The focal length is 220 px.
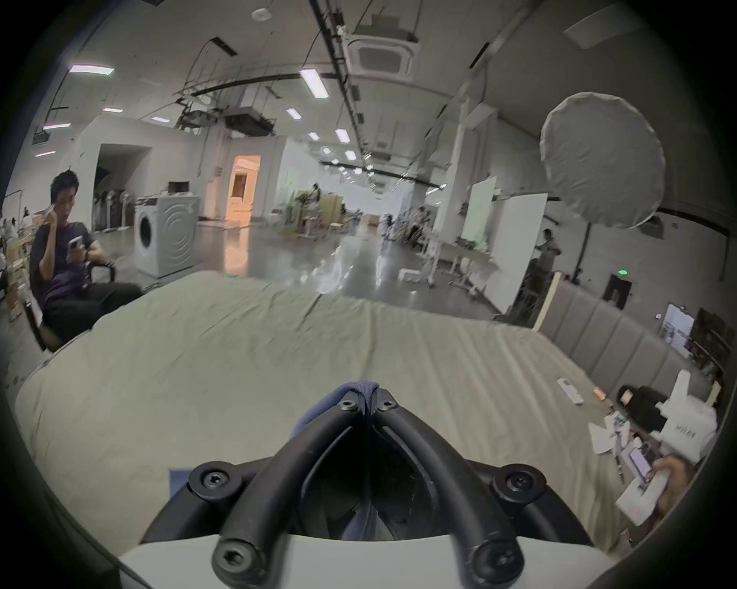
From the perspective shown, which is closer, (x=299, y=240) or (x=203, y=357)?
(x=203, y=357)

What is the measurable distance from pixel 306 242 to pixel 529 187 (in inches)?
292.62

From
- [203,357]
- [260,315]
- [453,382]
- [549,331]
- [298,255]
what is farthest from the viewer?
[298,255]

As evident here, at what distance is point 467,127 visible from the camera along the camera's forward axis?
3624 millimetres

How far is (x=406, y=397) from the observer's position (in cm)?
48.7

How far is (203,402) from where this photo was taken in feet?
1.053

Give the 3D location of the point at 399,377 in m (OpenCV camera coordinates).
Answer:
(0.082, 0.219, 0.551)

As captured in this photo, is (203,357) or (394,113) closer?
(203,357)

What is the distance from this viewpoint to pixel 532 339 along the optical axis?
0.952 m

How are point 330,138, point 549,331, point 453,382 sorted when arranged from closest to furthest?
1. point 453,382
2. point 549,331
3. point 330,138

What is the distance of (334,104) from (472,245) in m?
5.968

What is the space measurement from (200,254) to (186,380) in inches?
138.10

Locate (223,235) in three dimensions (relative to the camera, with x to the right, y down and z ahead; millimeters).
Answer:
(-3310, -1382, 4179)

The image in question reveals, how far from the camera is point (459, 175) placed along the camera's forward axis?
5.063 metres

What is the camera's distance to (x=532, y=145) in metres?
4.769

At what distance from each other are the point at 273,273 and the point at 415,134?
23.037 ft

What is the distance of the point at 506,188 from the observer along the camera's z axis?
5.686m

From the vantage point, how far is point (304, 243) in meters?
4.670

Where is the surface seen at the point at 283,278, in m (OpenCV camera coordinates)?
(-1.052, -0.211, 2.576)

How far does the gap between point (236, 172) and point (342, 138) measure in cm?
378.7

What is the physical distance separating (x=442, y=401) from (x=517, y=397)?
278 millimetres

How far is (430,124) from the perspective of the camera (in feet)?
18.091

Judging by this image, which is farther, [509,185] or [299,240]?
[509,185]
